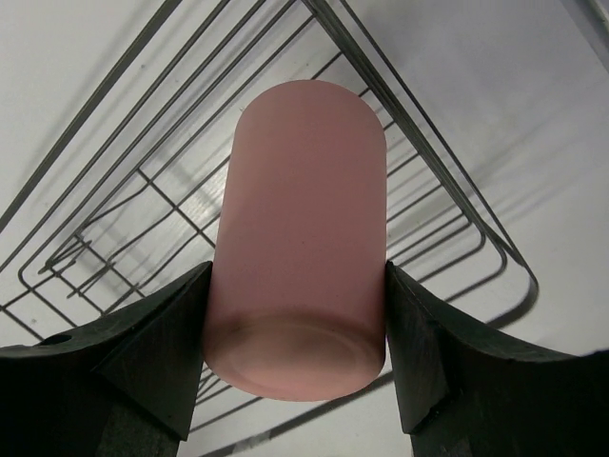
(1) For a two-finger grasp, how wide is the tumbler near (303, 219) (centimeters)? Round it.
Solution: 6 cm.
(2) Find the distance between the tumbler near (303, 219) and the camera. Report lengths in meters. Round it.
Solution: 0.12 m.
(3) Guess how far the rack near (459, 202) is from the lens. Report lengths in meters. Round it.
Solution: 0.31 m.
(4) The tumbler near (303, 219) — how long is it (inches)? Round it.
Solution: 5 in.
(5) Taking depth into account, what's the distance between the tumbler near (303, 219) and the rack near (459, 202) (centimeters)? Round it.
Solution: 22 cm.
